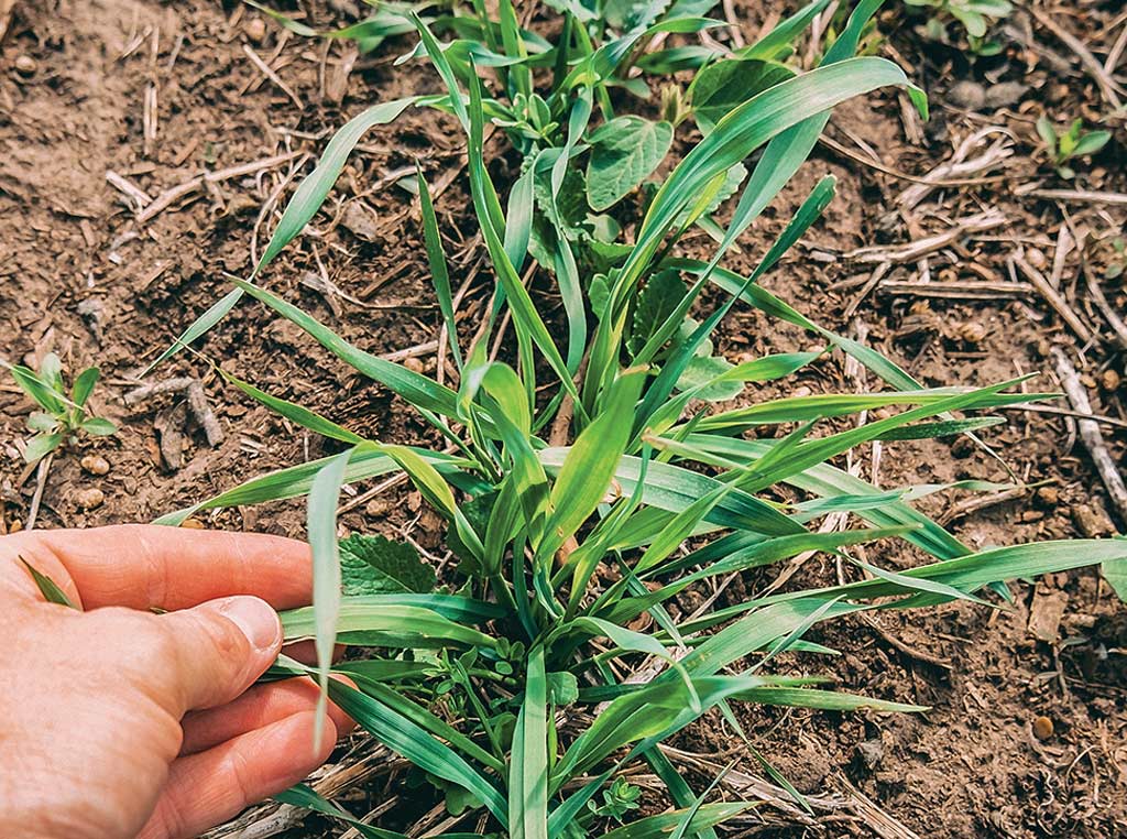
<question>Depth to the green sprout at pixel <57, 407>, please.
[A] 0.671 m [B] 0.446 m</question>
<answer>B</answer>
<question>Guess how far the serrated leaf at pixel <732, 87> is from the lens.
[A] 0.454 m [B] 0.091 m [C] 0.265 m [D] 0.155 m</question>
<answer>A</answer>
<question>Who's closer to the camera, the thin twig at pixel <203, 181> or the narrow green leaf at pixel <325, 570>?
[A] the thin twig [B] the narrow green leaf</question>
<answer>B</answer>
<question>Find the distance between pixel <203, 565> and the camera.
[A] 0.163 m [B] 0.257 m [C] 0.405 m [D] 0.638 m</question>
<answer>C</answer>
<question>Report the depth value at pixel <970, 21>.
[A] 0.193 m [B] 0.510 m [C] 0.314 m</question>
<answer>B</answer>
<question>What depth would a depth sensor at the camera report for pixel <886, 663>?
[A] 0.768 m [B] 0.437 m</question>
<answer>B</answer>
